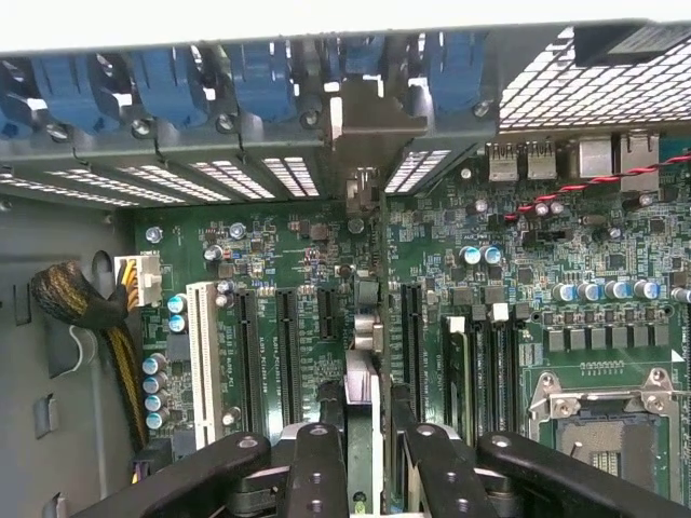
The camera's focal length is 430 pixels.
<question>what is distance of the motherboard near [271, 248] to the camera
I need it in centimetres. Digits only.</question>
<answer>21.3</answer>
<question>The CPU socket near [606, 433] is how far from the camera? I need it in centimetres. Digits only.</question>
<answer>21.2</answer>
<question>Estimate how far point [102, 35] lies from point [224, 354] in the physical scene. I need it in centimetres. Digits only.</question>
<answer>17.4</answer>
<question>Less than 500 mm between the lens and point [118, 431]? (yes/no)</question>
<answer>Yes</answer>
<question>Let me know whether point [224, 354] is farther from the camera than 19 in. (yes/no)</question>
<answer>No</answer>
